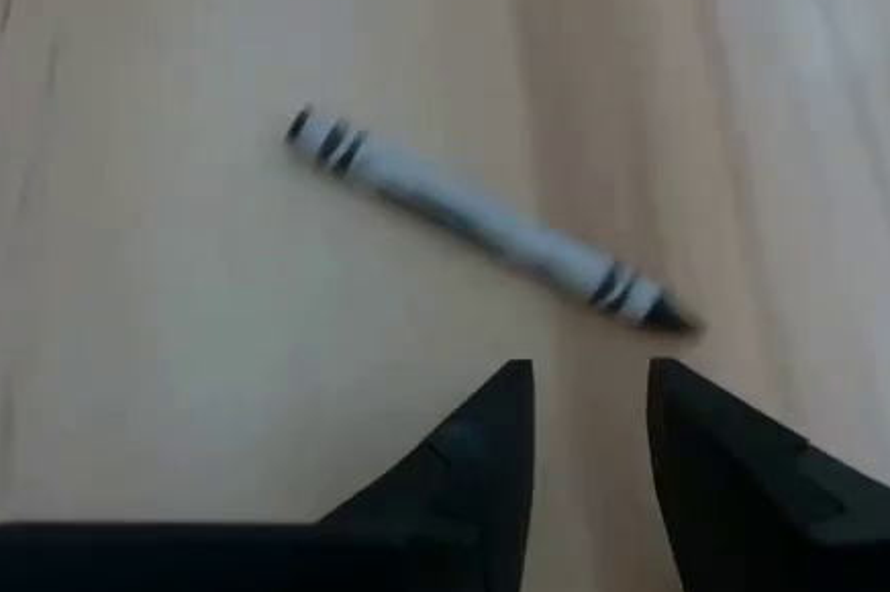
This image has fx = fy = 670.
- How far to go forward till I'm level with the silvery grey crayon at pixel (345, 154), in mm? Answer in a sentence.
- Only counting the approach direction, the silvery grey crayon at pixel (345, 154) is forward of the fingertip plane by 34mm.
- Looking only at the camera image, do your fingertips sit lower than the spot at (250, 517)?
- No.
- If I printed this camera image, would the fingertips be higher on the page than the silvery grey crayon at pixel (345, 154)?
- No.
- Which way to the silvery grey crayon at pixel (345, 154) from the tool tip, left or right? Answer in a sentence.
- The side of the gripper that the silvery grey crayon at pixel (345, 154) is on is the left.
